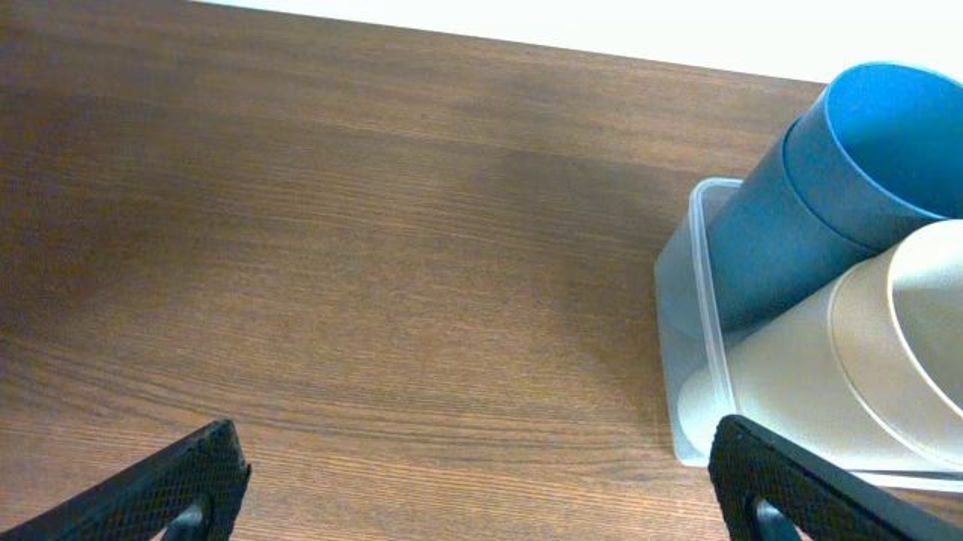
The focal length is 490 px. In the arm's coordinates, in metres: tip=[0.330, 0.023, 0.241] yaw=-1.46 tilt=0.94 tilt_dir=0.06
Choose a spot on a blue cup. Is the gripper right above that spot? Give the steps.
Blue cup: at (874, 143)
Where the gripper would land: (455, 501)
Gap right in the image ≈ 0.214 m
Gap up in the image ≈ 0.166 m
Image right, in the arm's axes = (cos(yaw), sin(yaw)) = (cos(-1.46), sin(-1.46)) = (0.111, -0.994)
Image up, in the arm's axes = (-sin(yaw), cos(yaw)) = (0.994, 0.111)
Move = gap right × image right + gap up × image up = 0.214 × (0.111, -0.994) + 0.166 × (0.994, 0.111) = (0.189, -0.194) m
Goal = tip + move = (0.330, 0.023) + (0.189, -0.194) = (0.519, -0.171) m
Distance to move = √(0.189² + (-0.194)²) = 0.271 m
Lined up (within 0.02 m)? 0.271 ≥ 0.02, so no
